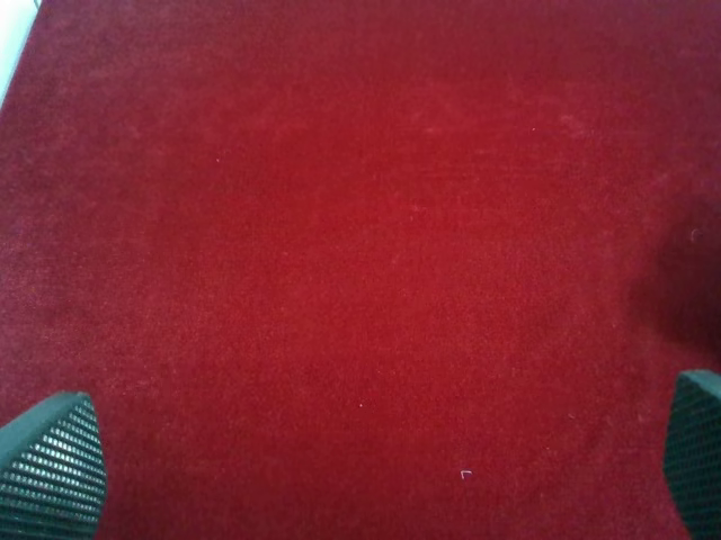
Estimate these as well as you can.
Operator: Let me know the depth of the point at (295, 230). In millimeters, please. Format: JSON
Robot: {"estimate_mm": 445}
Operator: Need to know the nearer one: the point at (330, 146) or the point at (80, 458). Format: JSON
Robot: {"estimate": "point at (80, 458)"}
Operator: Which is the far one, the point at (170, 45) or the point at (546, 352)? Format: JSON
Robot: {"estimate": "point at (170, 45)"}
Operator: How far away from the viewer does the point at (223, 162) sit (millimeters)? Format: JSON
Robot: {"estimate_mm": 478}
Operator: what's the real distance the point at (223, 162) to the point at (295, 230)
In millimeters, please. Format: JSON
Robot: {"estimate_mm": 79}
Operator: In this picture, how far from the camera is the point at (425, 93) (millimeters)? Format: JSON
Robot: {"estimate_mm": 512}
